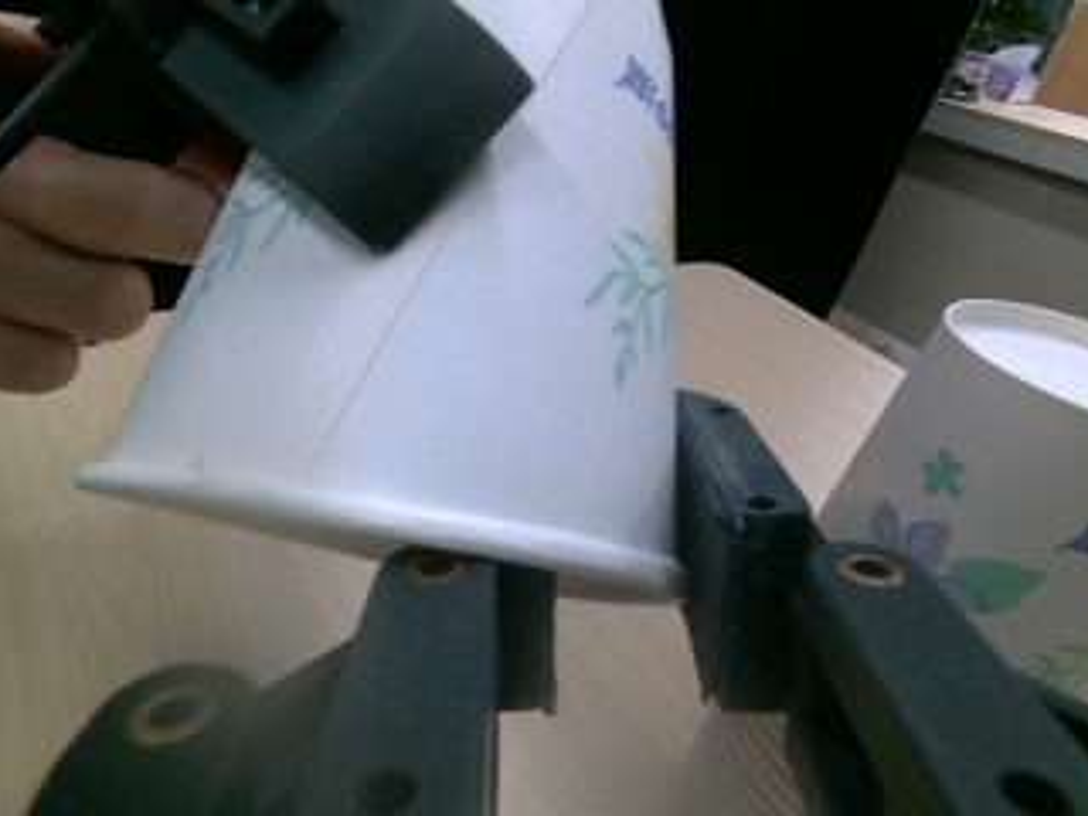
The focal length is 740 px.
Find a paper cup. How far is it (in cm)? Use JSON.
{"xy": [402, 399], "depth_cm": 7.1}
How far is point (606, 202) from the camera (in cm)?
8.5
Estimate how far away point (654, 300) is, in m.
0.090
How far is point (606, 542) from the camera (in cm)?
7.7
